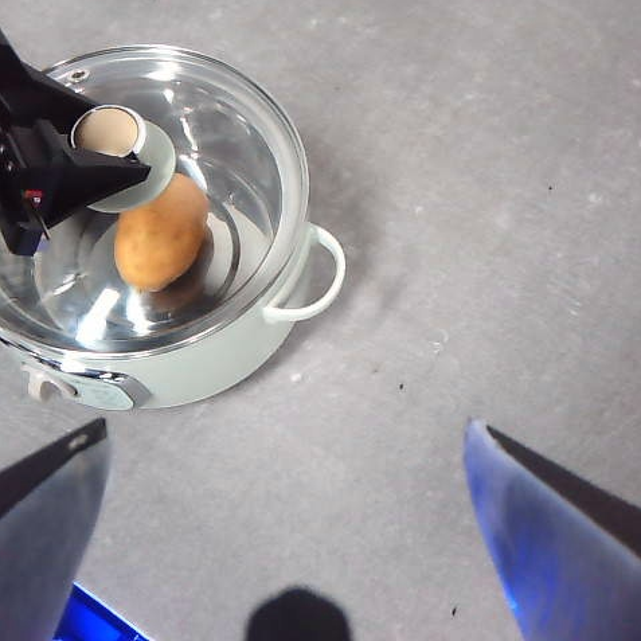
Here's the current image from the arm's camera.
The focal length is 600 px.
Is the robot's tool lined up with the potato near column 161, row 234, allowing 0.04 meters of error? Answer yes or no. No.
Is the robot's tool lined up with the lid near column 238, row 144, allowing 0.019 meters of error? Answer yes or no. No.
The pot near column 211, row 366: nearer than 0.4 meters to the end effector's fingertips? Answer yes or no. Yes.
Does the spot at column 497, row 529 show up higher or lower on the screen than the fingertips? Lower.
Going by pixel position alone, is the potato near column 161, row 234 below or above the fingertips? Above.
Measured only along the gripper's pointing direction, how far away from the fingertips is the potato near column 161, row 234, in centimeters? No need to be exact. ~30 centimeters.
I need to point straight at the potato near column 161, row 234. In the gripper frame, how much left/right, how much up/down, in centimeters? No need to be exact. 9 centimeters left, then 3 centimeters down.
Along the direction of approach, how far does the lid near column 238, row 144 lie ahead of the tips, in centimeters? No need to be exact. ~35 centimeters.
